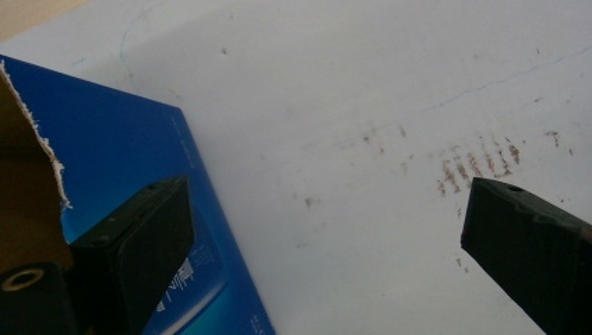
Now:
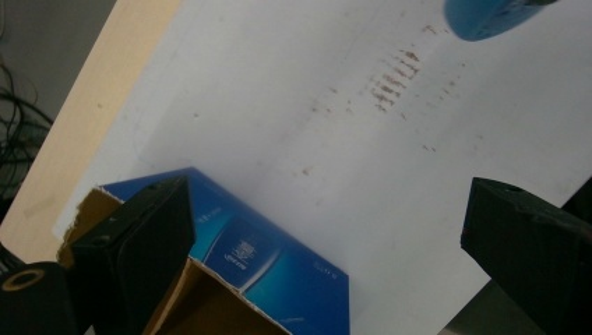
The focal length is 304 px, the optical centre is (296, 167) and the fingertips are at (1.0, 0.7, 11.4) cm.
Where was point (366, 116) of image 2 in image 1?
[419, 186]
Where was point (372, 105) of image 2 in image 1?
[434, 178]
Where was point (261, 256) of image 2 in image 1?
[201, 288]
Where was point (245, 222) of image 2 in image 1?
[200, 218]
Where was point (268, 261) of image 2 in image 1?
[206, 298]
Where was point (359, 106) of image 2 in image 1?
[419, 170]
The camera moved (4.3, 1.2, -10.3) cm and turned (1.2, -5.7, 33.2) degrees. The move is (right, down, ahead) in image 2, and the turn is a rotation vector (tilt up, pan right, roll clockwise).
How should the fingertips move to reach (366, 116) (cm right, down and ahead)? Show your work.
Same point in image 1: (419, 186)
Lens distortion: small
With the camera's turn undone = (419, 186) rotated by (-1.2, 5.7, -33.2) degrees = (446, 111)
Disparity in x = 446 − 366 = 80 px
Pixels from centre = 446 − 296 = 150 px
Depth = (focal length × move right − pixels from centre × move ahead) / disparity = (304 × 4.3 − 150 × (-10.3)) / 80 = (1307.2 − (-1545)) / 80 = 2852.2 / 80 = 35.7 cm
Right of the camera = (x − centre x) × depth / focal length = (366 − 296) × 35.7 / 304 = 8.2 cm
Down from the camera = (y − centre y) × depth / focal length = (116 − 167) × 35.7 / 304 = -6.0 cm
From the fingertips = (right, down, depth) − fingertips = (8.2, -6.0, 35.7) − (1.0, 0.7, 11.4) = (7.2, -6.7, 24.3) cm
Between the fingers? no
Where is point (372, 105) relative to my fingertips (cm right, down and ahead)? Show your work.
Same point in image 1: (434, 178)
Lens distortion: small
With the camera's turn undone = (434, 178) rotated by (-1.2, 5.7, -33.2) degrees = (455, 95)
Disparity in x = 455 − 372 = 83 px
Pixels from centre = 455 − 296 = 159 px
Depth = (focal length × move right − pixels from centre × move ahead) / disparity = (304 × 4.3 − 159 × (-10.3)) / 83 = (1307.2 − (-1637.7)) / 83 = 2944.9 / 83 = 35.5 cm
Right of the camera = (x − centre x) × depth / focal length = (372 − 296) × 35.5 / 304 = 8.9 cm
Down from the camera = (y − centre y) × depth / focal length = (105 − 167) × 35.5 / 304 = -7.2 cm
From the fingertips = (right, down, depth) − fingertips = (8.9, -7.2, 35.5) − (1.0, 0.7, 11.4) = (7.9, -7.9, 24.1) cm
Between the fingers? no
